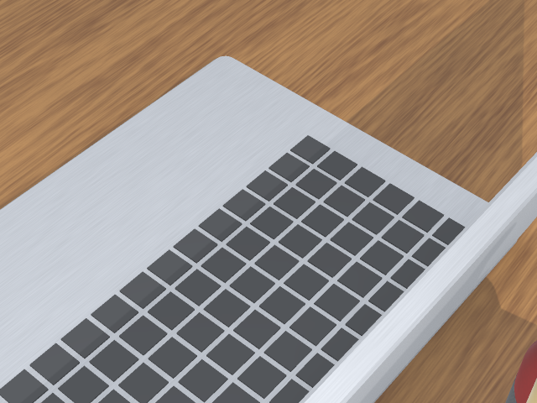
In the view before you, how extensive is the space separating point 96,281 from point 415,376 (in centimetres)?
16.2

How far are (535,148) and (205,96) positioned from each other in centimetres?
19.7

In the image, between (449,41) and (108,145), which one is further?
(449,41)

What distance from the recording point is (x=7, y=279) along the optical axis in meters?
0.487

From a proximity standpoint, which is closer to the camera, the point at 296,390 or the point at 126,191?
the point at 296,390

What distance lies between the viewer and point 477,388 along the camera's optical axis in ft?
1.539

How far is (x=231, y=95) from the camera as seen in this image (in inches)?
23.14

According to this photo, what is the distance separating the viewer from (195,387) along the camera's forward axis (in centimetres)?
44.8

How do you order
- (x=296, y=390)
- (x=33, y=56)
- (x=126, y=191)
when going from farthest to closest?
1. (x=33, y=56)
2. (x=126, y=191)
3. (x=296, y=390)

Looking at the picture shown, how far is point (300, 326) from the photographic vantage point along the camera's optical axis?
1.554ft

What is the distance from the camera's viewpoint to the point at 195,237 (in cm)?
51.0

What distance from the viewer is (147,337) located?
0.466 meters

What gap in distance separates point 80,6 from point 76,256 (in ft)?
0.749

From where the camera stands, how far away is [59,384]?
0.448 m

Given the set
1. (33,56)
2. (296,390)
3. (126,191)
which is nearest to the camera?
(296,390)

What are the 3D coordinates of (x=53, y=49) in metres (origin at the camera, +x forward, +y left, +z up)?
(0.629, 0.136, 0.096)

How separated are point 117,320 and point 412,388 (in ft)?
0.469

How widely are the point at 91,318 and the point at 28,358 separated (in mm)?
35

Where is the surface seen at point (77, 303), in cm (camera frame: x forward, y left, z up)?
(47.9, 9.2, -4.9)

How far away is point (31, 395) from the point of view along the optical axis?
0.442 m

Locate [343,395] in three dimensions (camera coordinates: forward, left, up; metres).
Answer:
(0.234, -0.018, -0.046)

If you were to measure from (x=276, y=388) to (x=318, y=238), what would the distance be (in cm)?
9.2

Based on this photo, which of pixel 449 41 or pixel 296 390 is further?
pixel 449 41
